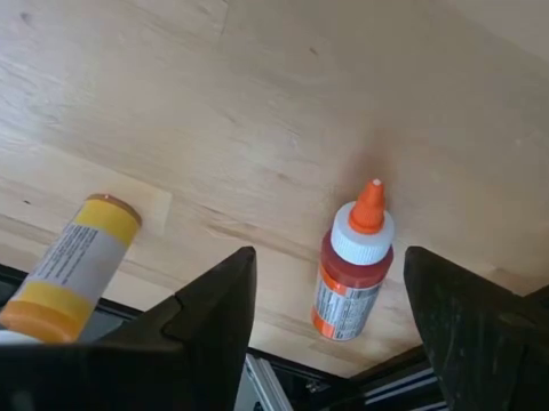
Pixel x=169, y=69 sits 5.7 inches from the camera.
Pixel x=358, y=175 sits 6.3 inches from the camera.
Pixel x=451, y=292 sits 3.1 inches from the camera.
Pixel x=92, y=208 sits 8.4 inches from the camera.
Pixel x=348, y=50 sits 4.8 inches from the camera.
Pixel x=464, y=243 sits 6.9 inches from the camera.
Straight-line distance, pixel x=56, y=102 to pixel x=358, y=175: 5.5 inches.
